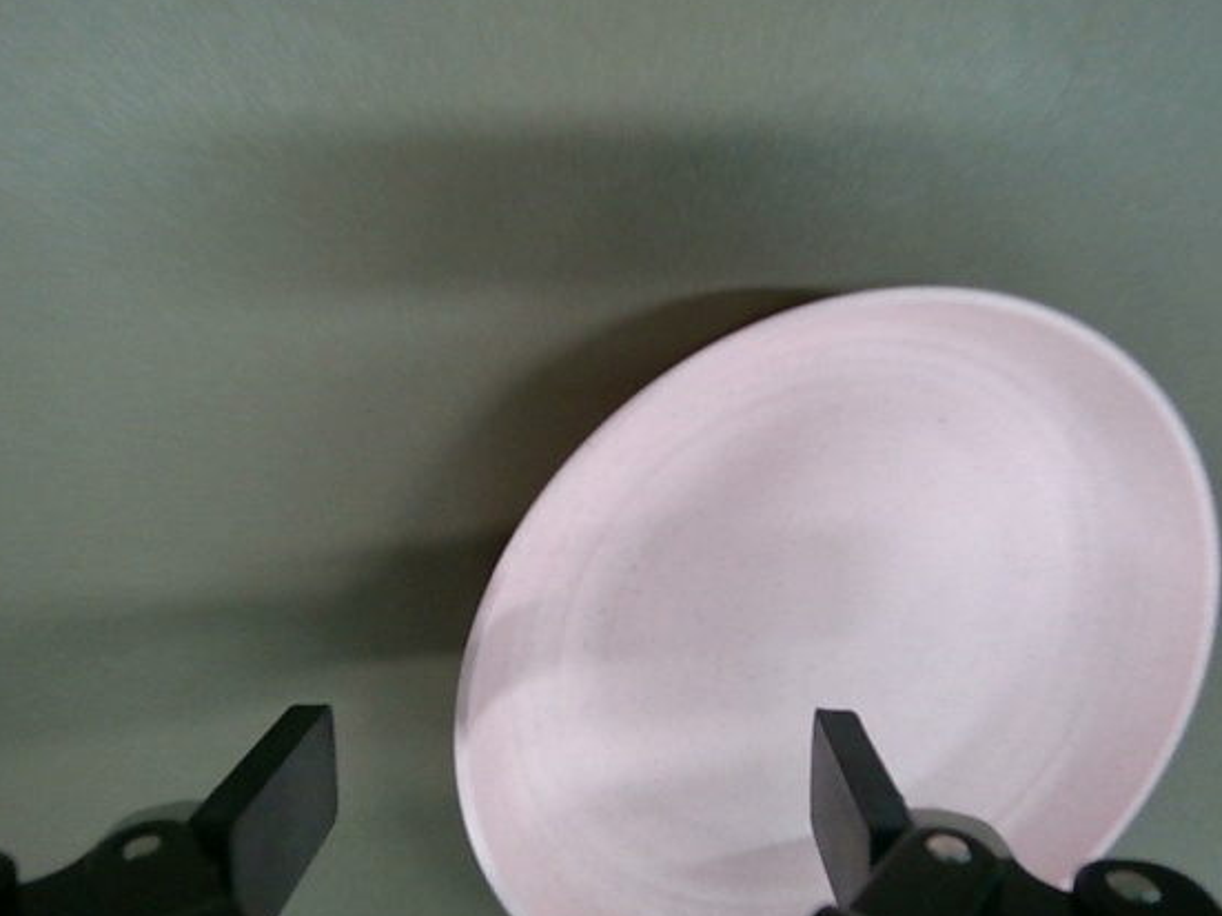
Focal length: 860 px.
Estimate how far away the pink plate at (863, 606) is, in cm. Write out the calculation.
Physical size ≈ 19.4 cm
Edges: (455, 714), (1215, 526)
Size in the image = sqrt((1215 - 455)^2 + (714 - 526)^2) = 783 px
Depth = focal length * physical size / size in the image = 860 * 19.4 / 783 = 21.3 cm
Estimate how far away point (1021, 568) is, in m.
0.241
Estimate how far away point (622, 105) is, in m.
0.184
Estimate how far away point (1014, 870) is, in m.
0.106
